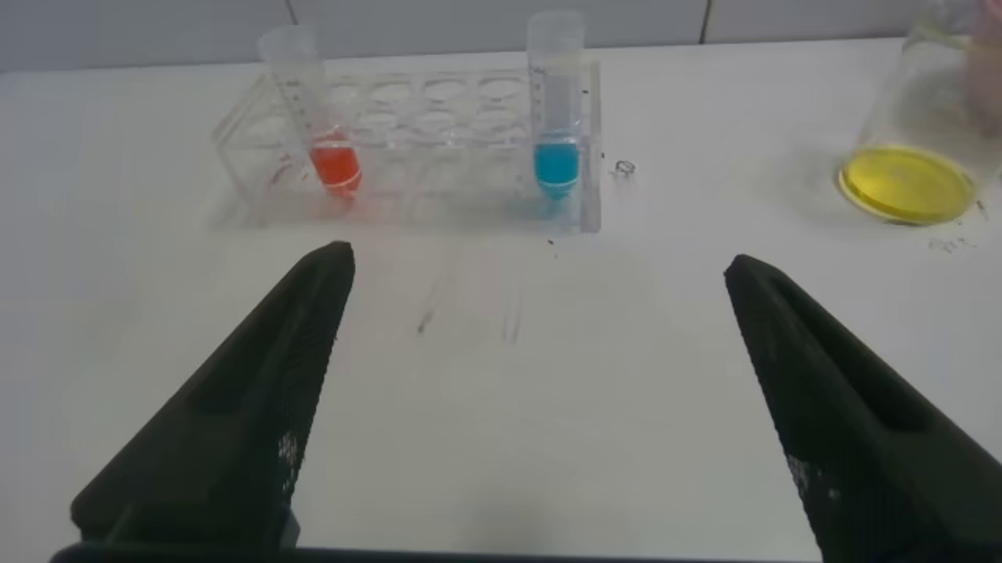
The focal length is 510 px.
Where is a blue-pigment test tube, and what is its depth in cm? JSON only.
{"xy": [555, 49], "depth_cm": 25.5}
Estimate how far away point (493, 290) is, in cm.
30.7
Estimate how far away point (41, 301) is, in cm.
35.3
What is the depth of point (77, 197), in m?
0.43
